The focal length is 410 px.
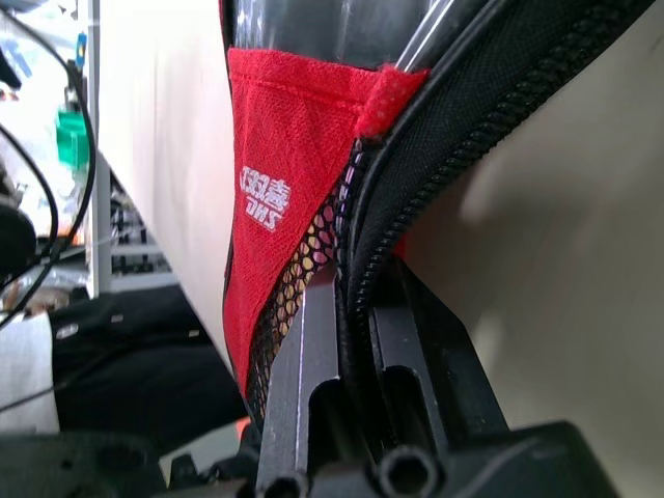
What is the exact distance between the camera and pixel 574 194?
81mm

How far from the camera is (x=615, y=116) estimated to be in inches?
2.97

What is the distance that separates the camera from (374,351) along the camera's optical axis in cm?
6.6

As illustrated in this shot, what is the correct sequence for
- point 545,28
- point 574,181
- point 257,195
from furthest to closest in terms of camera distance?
point 257,195 > point 574,181 > point 545,28

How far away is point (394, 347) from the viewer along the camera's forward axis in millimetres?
65

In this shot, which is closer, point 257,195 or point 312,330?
point 312,330

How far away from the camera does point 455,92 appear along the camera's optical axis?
61 millimetres

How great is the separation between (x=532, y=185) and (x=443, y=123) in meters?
0.04

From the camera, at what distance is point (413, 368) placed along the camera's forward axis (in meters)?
0.06

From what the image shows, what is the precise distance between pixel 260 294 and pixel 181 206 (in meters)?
0.17

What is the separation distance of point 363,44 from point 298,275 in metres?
0.06

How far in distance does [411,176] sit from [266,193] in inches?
2.24

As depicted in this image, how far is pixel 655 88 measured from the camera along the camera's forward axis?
7.1 centimetres

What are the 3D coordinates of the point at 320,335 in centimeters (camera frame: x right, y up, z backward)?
(-0.1, -1.5, -7.0)

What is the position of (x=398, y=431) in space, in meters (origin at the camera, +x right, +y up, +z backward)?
(0.011, -0.029, -0.064)

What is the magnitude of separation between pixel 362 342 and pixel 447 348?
0.02m

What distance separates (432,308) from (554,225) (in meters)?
0.04

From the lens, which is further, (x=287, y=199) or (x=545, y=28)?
(x=287, y=199)

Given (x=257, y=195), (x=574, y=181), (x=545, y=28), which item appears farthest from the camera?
(x=257, y=195)

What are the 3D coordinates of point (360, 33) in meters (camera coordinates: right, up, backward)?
(0.008, 0.050, -0.095)

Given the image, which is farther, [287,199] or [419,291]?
[287,199]

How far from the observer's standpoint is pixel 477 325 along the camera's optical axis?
98 mm

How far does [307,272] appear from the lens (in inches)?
3.93
